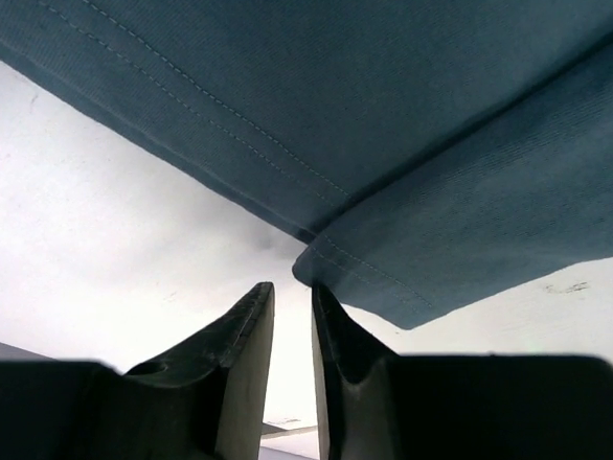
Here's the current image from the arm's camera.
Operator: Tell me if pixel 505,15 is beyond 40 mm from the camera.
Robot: Yes.
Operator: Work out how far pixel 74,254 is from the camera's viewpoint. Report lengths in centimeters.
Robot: 16.4 cm.
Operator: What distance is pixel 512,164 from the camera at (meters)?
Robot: 0.102 m.
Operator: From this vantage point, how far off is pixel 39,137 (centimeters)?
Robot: 11.7 cm.
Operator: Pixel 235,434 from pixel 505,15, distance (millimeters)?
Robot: 108 mm.
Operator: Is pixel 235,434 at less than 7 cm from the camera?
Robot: No.
